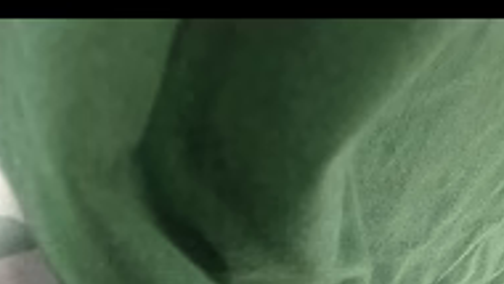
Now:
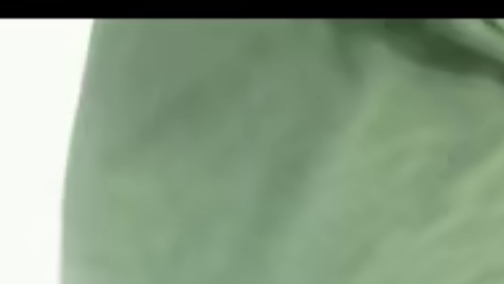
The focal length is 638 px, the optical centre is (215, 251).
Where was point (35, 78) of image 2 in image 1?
out of view
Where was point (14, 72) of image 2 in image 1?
out of view
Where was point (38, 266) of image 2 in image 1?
out of view
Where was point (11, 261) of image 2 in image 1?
out of view
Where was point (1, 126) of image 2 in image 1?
out of view
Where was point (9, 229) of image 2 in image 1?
out of view
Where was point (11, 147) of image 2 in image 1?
out of view
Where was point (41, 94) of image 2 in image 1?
out of view
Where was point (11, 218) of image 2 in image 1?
out of view
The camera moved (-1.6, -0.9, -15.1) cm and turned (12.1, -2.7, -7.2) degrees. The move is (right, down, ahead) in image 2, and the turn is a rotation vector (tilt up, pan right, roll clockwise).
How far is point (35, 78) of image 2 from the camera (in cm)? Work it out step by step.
Match in image 1: out of view, so can't triangulate
Depth by eye ≈ 19.4 cm
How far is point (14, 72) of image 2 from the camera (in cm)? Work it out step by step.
Match in image 1: out of view, so can't triangulate
Depth by eye ≈ 19.0 cm
